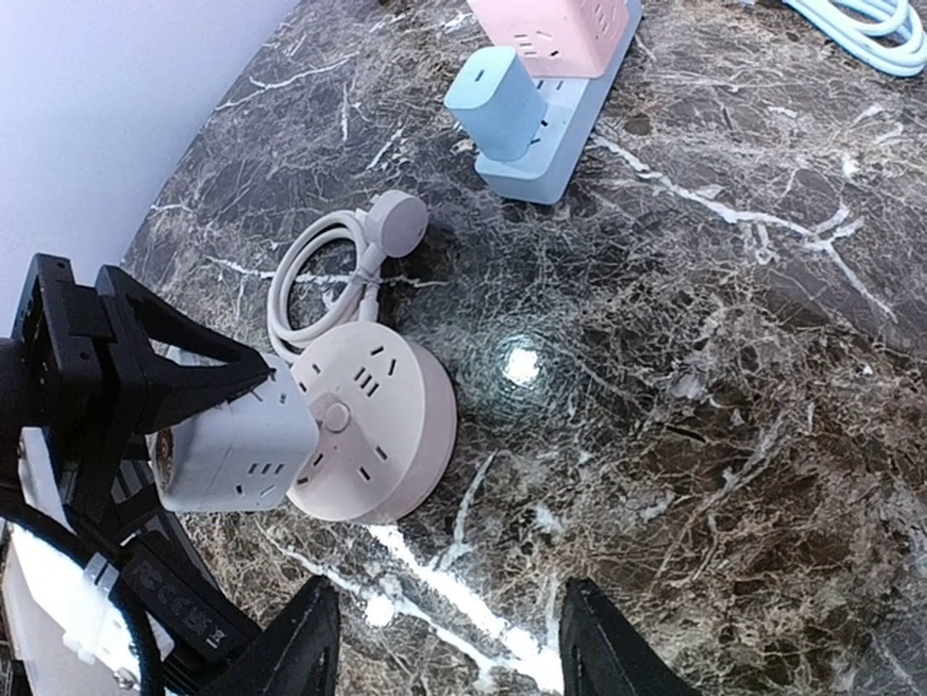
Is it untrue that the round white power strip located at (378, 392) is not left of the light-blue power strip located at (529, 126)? yes
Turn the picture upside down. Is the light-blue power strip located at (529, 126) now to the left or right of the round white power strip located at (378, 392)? left
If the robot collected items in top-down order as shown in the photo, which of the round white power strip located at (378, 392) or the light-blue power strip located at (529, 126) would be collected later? the round white power strip
